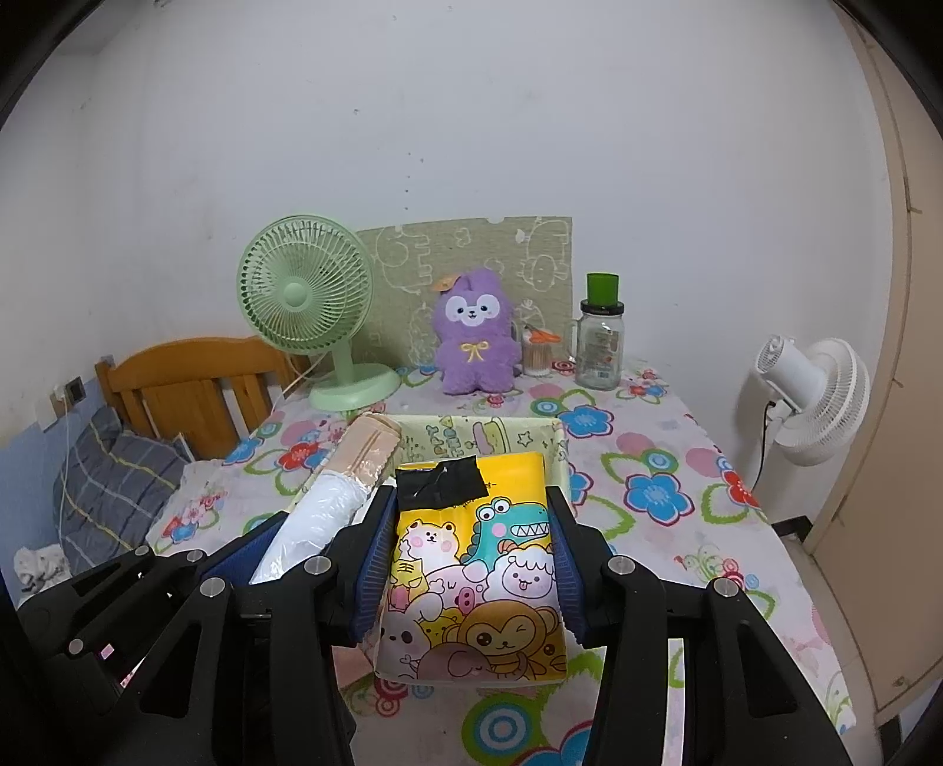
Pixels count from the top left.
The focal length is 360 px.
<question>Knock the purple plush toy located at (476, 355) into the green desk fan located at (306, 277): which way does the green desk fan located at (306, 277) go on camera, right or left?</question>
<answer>left</answer>
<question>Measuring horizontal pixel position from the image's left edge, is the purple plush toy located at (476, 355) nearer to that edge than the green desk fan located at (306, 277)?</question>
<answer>no</answer>
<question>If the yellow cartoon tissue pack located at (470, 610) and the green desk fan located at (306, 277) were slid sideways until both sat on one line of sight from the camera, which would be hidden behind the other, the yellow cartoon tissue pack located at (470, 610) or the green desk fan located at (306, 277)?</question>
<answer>the green desk fan</answer>
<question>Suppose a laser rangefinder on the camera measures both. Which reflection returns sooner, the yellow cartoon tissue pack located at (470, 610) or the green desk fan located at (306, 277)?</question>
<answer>the yellow cartoon tissue pack</answer>
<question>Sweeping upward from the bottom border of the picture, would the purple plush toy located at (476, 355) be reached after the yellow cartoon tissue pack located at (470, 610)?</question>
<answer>yes</answer>
